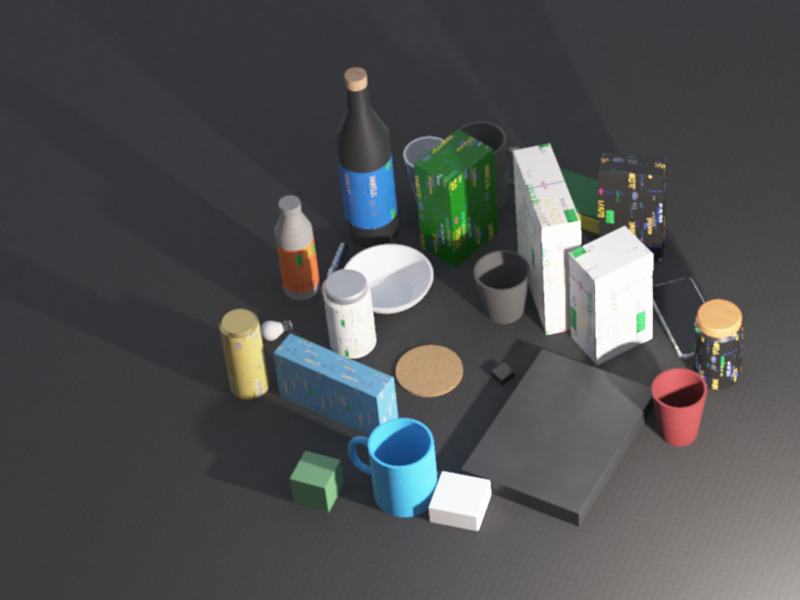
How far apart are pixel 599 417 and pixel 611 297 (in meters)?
0.163

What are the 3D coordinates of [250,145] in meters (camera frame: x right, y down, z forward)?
(-0.229, -0.236, 3.643)

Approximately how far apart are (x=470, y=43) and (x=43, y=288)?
803mm

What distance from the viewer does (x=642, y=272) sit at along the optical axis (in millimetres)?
3201

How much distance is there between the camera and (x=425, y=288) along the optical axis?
3373mm

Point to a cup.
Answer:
(679, 405)

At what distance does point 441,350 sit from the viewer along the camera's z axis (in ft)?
10.874

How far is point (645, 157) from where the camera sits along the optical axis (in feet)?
10.871

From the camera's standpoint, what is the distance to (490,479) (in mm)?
3117

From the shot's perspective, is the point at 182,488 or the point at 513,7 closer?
the point at 182,488

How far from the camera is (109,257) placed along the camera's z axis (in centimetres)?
349.6

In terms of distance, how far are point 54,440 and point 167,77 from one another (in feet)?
2.473

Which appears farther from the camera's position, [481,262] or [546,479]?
[481,262]

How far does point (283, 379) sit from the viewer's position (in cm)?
324.7

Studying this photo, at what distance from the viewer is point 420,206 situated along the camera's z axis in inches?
133.73

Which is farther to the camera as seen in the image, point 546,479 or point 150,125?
point 150,125

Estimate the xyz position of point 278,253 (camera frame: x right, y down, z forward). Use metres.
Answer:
(-0.171, -0.066, 3.363)

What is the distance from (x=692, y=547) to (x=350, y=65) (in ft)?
3.551
